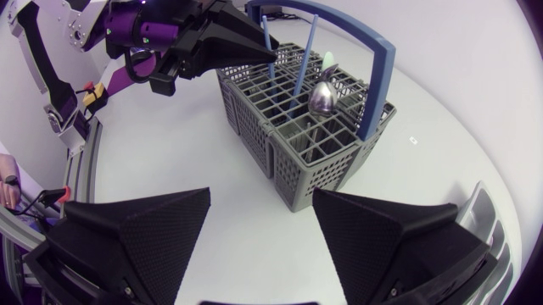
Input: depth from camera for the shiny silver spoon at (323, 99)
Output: 170mm.
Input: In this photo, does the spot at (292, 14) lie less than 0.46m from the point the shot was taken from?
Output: No.
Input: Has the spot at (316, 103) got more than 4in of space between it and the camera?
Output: Yes.
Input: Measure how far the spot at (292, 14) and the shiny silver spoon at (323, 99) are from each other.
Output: 896mm.
